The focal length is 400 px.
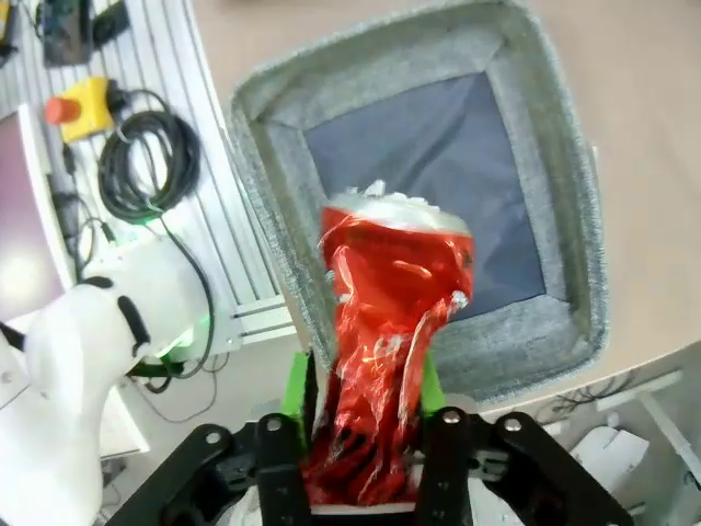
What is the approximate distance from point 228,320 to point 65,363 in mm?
274

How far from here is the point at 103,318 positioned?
34.1 cm

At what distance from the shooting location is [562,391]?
37.4cm

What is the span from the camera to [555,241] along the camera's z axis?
12.32 inches

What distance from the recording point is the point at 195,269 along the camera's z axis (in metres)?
0.510

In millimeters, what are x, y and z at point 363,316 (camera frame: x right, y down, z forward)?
(4, 14, 116)

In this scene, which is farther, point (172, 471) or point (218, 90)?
point (218, 90)

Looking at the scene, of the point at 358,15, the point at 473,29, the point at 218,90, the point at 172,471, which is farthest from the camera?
the point at 218,90

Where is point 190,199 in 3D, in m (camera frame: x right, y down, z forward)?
(-0.216, -0.094, 0.497)

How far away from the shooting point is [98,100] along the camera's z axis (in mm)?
419

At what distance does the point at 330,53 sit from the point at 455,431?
25.0 cm

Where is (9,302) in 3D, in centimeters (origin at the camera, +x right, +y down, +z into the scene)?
(-57.7, 5.6, 48.9)

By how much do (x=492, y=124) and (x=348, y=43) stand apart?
13.6 centimetres

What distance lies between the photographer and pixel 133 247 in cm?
45.4

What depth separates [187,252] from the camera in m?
0.510

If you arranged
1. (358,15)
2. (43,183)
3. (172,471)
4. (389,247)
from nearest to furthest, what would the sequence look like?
(172,471) < (389,247) < (358,15) < (43,183)

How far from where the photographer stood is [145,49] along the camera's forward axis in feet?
1.439

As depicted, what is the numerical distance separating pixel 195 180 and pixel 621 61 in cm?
51.1

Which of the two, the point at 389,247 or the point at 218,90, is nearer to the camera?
the point at 389,247

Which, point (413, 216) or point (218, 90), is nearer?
point (413, 216)

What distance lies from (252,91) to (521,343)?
0.304m

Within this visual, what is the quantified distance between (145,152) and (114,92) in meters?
0.104

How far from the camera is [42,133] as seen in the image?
0.470 meters
